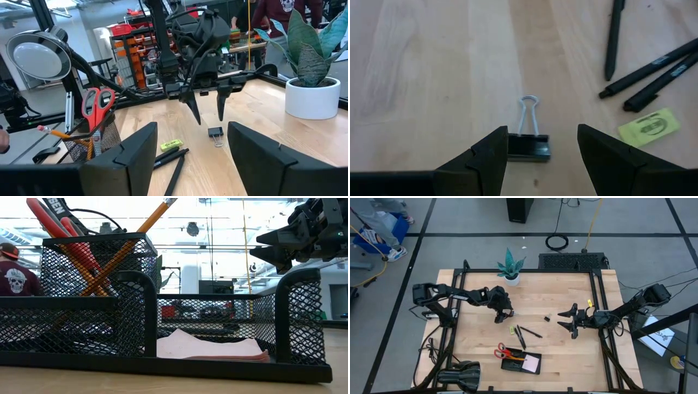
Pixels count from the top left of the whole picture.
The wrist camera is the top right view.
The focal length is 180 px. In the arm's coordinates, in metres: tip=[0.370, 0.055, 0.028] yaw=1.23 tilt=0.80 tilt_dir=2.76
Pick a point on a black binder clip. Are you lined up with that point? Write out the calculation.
Black binder clip: at (528, 148)
Where the gripper would land if lowered vertically: (537, 140)
Gap right in the picture ≈ -0.007 m
Gap up in the picture ≈ -0.007 m
Picture right, in the arm's axes = (cos(yaw), sin(yaw)) = (cos(1.23), sin(1.23)) = (0.334, 0.942)
Picture up, in the arm's axes = (-sin(yaw), cos(yaw)) = (-0.942, 0.334)
Move = gap right · picture right + gap up · picture up = -0.007 · (0.334, 0.942) + (-0.007) · (-0.942, 0.334) = (0.004, -0.009) m
Target = tip + move = (0.370, 0.055) + (0.004, -0.009) = (0.374, 0.046) m
Length of the move = √(0.004² + (-0.009)²) = 0.010 m
Lined up (within 0.02 m)? 0.010 < 0.02, so yes
